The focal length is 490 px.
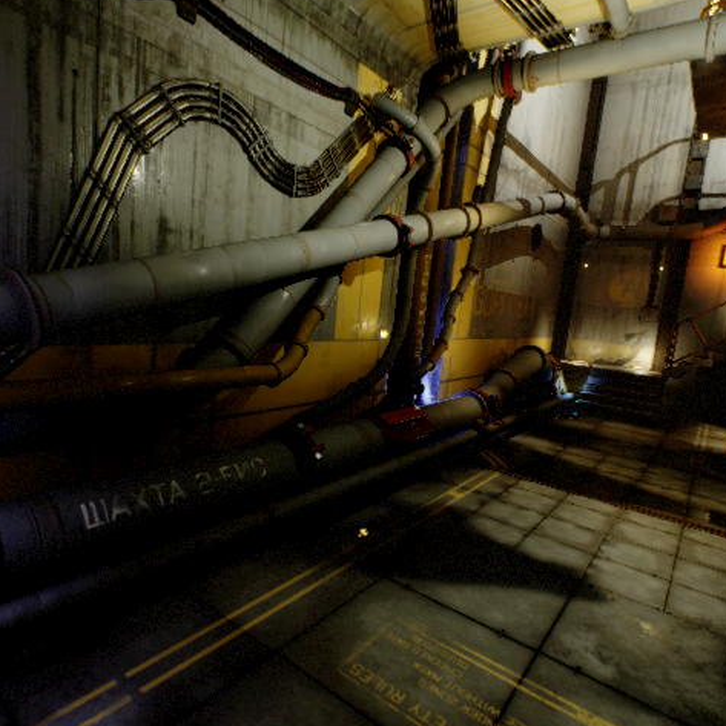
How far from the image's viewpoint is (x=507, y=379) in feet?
41.4

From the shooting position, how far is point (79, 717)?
9.56 feet

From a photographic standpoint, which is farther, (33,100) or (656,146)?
(656,146)

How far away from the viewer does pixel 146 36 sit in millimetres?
5132

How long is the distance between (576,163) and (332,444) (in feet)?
54.5

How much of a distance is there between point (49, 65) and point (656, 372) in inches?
739

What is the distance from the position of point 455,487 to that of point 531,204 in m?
7.54

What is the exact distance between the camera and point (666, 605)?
4956 millimetres

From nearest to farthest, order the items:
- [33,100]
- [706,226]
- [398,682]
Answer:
1. [398,682]
2. [33,100]
3. [706,226]

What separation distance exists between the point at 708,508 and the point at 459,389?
20.3ft

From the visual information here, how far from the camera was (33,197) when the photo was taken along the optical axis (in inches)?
177

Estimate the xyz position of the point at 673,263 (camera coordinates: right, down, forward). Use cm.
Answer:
(1062, -341, 1740)

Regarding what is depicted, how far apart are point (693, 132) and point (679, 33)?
11.8 metres

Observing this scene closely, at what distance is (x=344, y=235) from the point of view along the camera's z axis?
6442 mm

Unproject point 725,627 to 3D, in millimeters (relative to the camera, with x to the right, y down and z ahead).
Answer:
(3374, 2468, 4701)

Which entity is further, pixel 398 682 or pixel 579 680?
pixel 579 680

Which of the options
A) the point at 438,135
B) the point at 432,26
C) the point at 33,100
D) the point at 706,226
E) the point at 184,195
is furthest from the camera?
the point at 706,226

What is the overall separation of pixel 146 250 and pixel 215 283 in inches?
49.1

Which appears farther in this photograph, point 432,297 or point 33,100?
point 432,297

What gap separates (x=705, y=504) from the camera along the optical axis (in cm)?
805

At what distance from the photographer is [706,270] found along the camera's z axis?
16.9m

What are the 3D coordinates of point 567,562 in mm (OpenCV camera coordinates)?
(2289, 2249, 5600)

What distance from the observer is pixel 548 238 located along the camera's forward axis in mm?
17263
